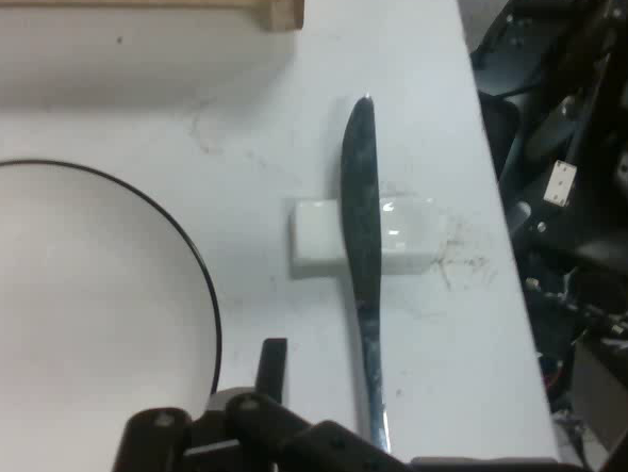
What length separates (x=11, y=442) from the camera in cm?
29.4

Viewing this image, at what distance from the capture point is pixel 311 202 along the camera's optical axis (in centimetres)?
31.2

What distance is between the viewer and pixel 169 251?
0.309 m

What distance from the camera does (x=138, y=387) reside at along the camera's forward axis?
0.302 m

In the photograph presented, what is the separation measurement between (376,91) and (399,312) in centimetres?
11.9

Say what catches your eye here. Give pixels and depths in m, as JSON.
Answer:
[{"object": "knife", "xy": [362, 273], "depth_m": 0.309}, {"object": "plate", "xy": [86, 305], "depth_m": 0.310}, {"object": "block", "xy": [411, 236], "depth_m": 0.308}]

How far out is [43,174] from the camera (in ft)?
0.993

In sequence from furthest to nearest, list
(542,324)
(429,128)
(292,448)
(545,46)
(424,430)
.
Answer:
(545,46)
(542,324)
(429,128)
(424,430)
(292,448)

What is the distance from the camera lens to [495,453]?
0.301 metres

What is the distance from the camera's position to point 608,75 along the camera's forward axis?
607 millimetres

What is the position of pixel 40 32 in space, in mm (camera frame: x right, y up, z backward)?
(-145, 108, -348)

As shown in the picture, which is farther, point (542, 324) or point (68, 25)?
point (542, 324)

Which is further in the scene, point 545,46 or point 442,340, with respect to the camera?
point 545,46

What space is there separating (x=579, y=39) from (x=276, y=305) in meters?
0.531

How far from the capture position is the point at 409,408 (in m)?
0.306

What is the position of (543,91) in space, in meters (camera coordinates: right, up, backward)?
(0.264, 0.167, -0.747)

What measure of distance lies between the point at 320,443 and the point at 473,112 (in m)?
0.269

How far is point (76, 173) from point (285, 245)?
4.09 inches
